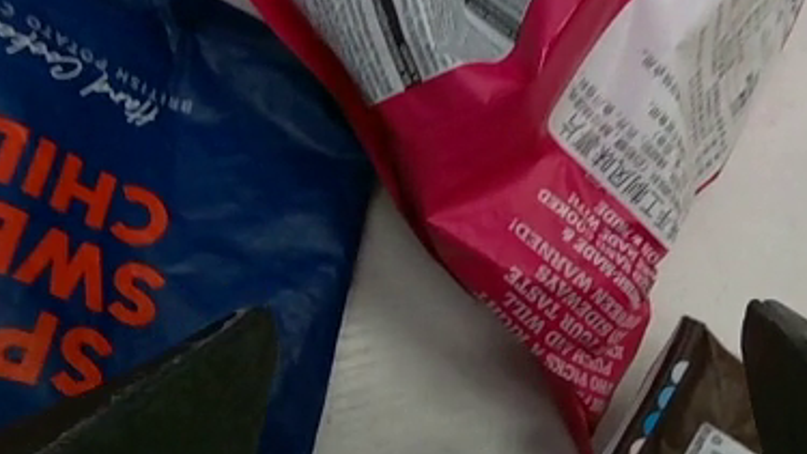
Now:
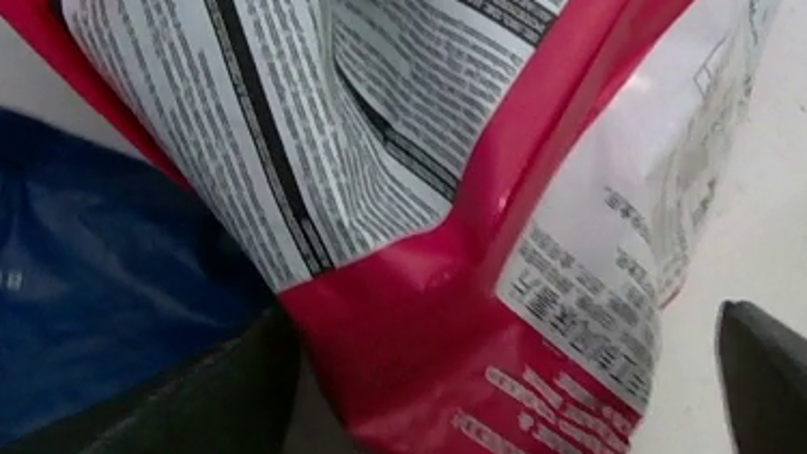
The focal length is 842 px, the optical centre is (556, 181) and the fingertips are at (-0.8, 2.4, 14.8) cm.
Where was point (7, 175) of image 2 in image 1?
[183, 29]
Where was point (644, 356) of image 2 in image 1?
[671, 197]
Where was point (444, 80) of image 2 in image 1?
out of view
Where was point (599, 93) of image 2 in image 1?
out of view
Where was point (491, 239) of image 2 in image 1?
[542, 66]
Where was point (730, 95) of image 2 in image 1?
out of view
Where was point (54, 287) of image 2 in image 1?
[215, 114]
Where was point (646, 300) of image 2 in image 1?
[674, 149]
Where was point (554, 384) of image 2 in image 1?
[593, 209]
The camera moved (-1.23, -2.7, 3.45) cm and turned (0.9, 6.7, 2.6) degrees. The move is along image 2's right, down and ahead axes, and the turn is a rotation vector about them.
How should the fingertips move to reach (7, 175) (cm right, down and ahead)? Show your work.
Same point in image 1: (183, 29)
Lens distortion: small
Corrected for the turn = (183, 29) rotated by (-0.9, -6.7, -2.6) degrees = (53, 54)
Parallax in y = 54 - 175 = -121 px
Pixels from centre = 54 - 181 = -127 px
Depth = (focal length · move down - pixels from centre · move ahead) / parallax = (842 · (-2.7) - (-127) · 3.45) / (-121) = (-2273.4 - (-438.15)) / (-121) = -1835.25 / (-121) = 15.2 cm
Right of the camera ≈ -10.1 cm
Down from the camera ≈ -0.1 cm
Offset = (right, down, depth) - fingertips = (-10.1, -0.1, 15.2) - (-0.8, 2.4, 14.8) = (-9.3, -2.5, 0.4) cm
Between the fingers? no
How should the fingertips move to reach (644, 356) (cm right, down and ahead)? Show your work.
Same point in image 1: (671, 197)
Lens distortion: small
Corrected for the turn = (671, 197) rotated by (-0.9, -6.7, -2.6) degrees = (573, 207)
Parallax in y = 207 - 356 = -149 px
Pixels from centre = 207 - 181 = 26 px
Depth = (focal length · move down - pixels from centre · move ahead) / parallax = (842 · (-2.7) - 26 · 3.45) / (-149) = (-2273.4 - 89.7) / (-149) = -2363.1 / (-149) = 15.9 cm
Right of the camera = (x - centre x) · depth / focal length = (644 - 556) · 15.9 / 842 = 1.7 cm
Down from the camera = (y - centre y) · depth / focal length = (356 - 181) · 15.9 / 842 = 3.3 cm
Offset = (right, down, depth) - fingertips = (1.7, 3.3, 15.9) - (-0.8, 2.4, 14.8) = (2.5, 0.9, 1.1) cm
Between the fingers? maybe
